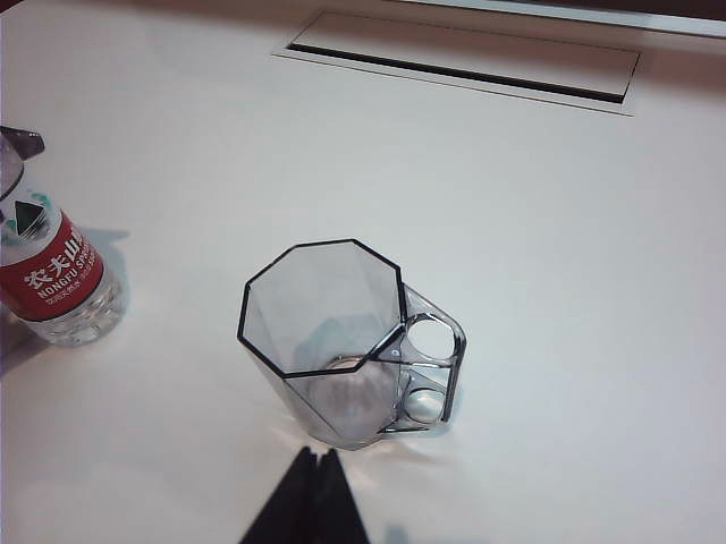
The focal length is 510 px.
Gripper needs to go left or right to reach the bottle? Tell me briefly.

Left!

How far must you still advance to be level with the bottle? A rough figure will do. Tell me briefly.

20 centimeters along the approach axis.

